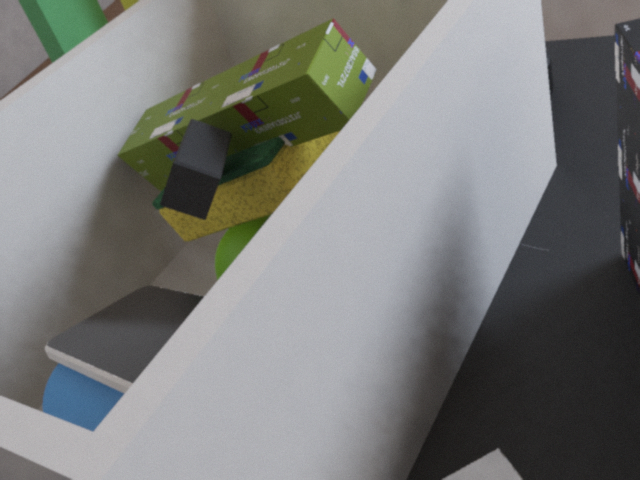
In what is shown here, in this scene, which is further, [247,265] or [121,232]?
[121,232]

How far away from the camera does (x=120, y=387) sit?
0.326 meters

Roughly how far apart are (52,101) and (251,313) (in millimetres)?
279

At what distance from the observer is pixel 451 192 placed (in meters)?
0.362

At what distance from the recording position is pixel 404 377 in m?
0.341

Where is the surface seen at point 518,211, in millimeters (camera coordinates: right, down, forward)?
(125, -18, 456)

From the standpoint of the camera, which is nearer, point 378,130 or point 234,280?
point 234,280

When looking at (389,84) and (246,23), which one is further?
(246,23)

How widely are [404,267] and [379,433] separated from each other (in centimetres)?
7.5

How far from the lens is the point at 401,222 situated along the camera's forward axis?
31.9cm

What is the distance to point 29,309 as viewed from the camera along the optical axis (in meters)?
0.452

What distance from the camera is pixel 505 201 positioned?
0.433 meters

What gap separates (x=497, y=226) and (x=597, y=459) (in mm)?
143

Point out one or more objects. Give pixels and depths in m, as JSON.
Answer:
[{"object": "box", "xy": [260, 100], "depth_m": 0.390}]

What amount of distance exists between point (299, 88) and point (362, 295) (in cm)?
12.8

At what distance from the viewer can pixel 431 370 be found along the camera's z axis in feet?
1.207

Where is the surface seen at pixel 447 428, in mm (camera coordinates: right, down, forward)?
(66, 97, 374)

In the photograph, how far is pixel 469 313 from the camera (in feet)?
1.326
